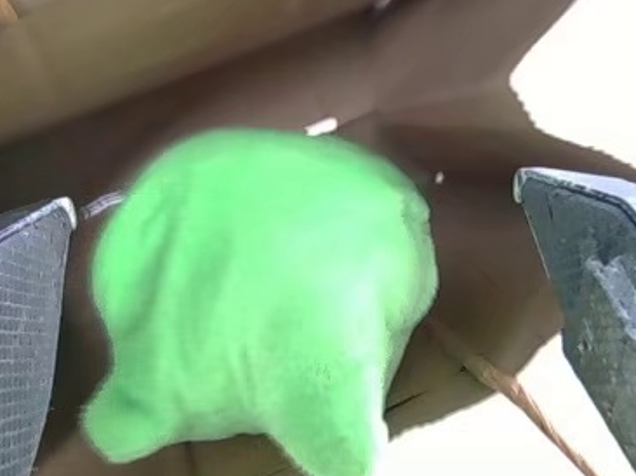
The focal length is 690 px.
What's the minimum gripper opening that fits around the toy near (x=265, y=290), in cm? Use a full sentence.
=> The width across the toy near (x=265, y=290) works out to 7.9 cm.
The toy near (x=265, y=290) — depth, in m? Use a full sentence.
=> The toy near (x=265, y=290) appears at a camera distance of 0.150 m.
